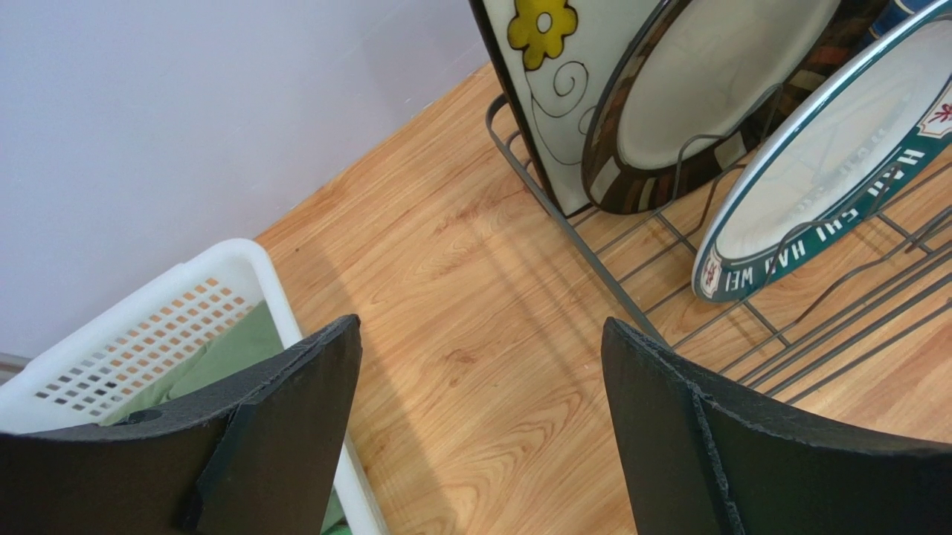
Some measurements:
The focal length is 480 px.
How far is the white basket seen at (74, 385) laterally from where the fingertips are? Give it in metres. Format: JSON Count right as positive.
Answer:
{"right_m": -0.317}
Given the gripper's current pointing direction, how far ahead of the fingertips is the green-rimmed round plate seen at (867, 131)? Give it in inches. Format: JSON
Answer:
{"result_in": 6.5}
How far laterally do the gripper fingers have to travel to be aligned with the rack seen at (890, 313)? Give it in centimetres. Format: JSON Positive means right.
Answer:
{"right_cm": 27.3}
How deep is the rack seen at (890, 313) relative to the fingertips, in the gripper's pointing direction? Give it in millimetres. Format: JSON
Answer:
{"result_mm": 105}
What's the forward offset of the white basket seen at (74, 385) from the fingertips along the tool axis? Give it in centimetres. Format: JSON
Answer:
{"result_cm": 8.6}
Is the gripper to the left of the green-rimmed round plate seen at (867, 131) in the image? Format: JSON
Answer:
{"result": true}
